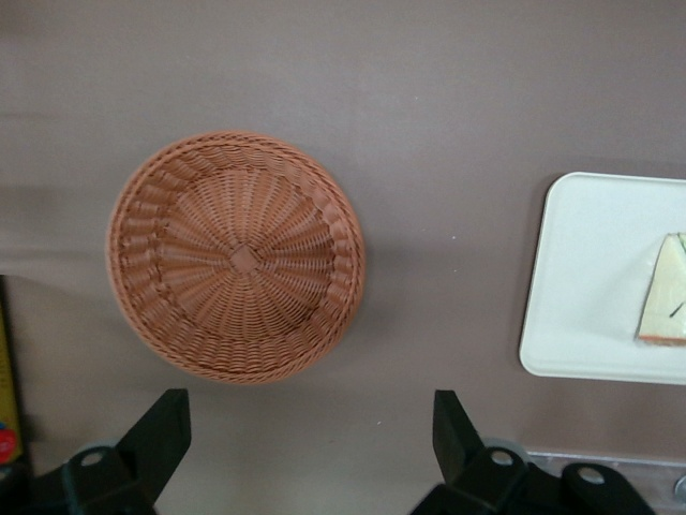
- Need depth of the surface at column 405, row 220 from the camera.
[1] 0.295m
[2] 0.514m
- 2
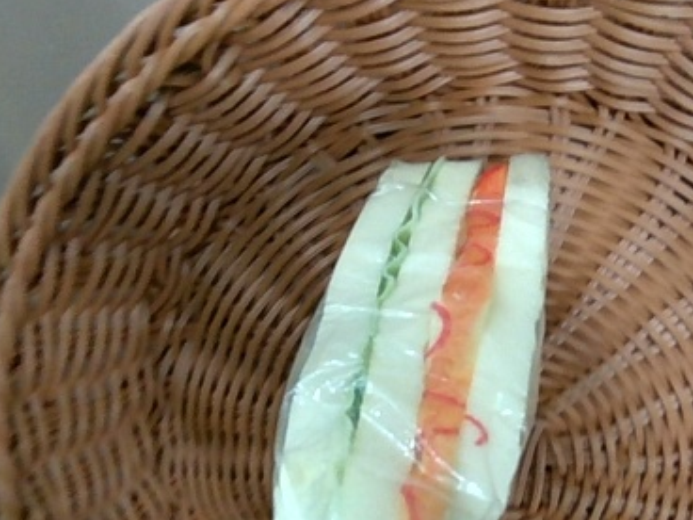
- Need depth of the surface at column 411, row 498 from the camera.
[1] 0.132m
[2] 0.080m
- 1
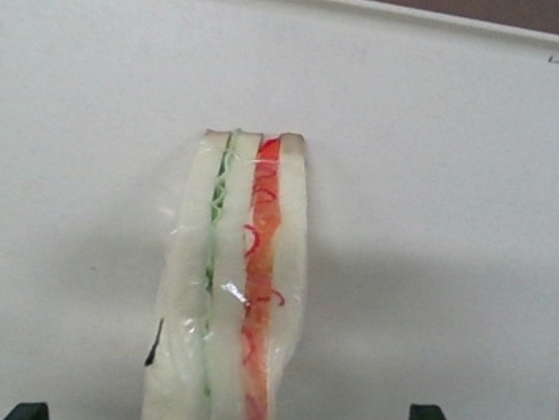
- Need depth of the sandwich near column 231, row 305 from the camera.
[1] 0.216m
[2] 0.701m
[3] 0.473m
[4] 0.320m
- 1
